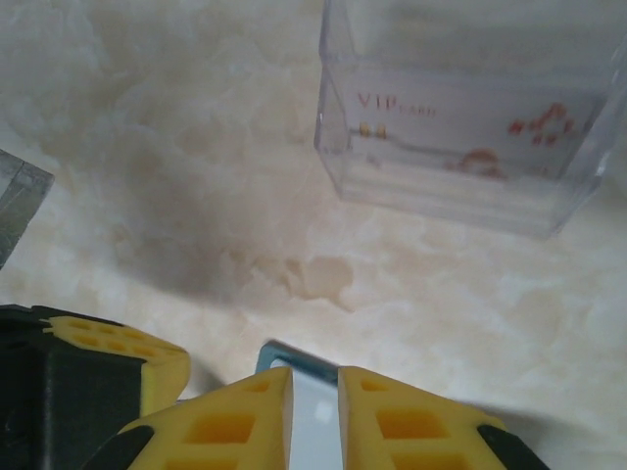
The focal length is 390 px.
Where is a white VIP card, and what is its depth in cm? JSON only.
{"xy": [493, 131], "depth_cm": 14.4}
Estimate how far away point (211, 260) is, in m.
0.237
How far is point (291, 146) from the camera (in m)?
0.214
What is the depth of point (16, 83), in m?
0.293
